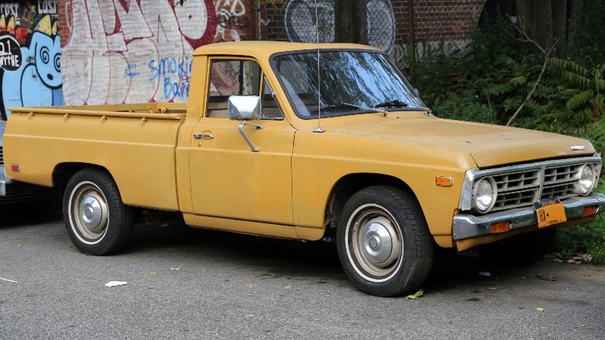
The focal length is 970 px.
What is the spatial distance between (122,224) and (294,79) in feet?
7.43

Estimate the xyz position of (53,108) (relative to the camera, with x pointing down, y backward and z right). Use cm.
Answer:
(-64, -998, -257)

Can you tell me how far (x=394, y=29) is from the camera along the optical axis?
52.1ft

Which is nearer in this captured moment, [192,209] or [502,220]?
[502,220]

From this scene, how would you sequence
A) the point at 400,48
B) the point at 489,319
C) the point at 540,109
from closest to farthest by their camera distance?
the point at 489,319 < the point at 540,109 < the point at 400,48

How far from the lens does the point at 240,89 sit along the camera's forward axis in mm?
8266

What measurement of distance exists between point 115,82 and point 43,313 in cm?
938

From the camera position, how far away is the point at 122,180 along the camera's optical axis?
8859 millimetres

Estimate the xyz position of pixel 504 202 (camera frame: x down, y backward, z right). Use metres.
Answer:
(0.24, -7.01, 1.47)

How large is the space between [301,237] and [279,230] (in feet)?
0.65

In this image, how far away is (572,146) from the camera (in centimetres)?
749

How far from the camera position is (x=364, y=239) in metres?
7.30

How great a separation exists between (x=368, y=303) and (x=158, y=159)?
2521 millimetres

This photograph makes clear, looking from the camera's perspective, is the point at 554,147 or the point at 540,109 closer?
the point at 554,147

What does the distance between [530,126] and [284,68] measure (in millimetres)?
4611

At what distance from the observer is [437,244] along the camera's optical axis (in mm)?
7434

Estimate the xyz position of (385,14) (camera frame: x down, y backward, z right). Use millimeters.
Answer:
(-2573, -16000, 1367)

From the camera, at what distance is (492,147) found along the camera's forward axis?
6887 millimetres

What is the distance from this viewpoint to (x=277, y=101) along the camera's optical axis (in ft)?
25.9

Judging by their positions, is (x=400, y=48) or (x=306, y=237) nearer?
(x=306, y=237)

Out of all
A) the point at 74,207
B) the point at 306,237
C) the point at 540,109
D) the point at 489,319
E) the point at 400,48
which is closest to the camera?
the point at 489,319

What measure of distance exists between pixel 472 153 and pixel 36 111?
4946mm

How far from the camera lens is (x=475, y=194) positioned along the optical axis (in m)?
6.66
